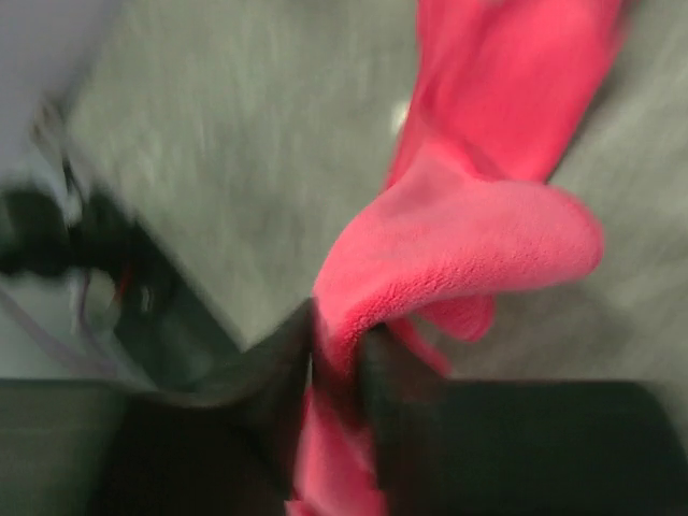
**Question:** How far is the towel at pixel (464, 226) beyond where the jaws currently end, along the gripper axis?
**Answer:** 1.6 centimeters

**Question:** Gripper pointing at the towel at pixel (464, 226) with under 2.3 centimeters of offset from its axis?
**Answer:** nope

